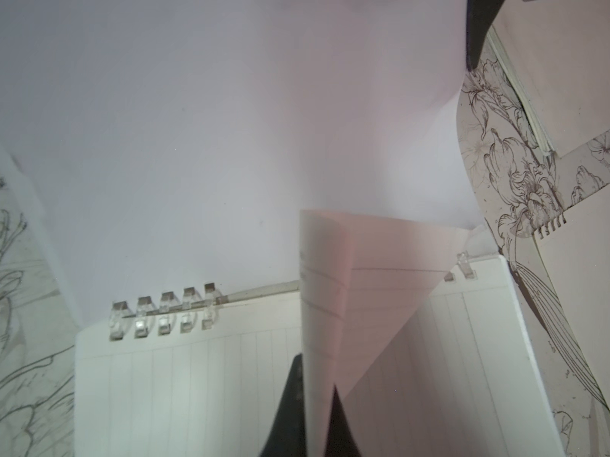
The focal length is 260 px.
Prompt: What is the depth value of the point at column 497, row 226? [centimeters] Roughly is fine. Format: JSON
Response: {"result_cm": 21}

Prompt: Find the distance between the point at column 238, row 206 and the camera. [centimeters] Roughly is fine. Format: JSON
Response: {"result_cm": 13}

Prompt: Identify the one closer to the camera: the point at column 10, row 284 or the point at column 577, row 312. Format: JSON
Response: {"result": "point at column 10, row 284"}

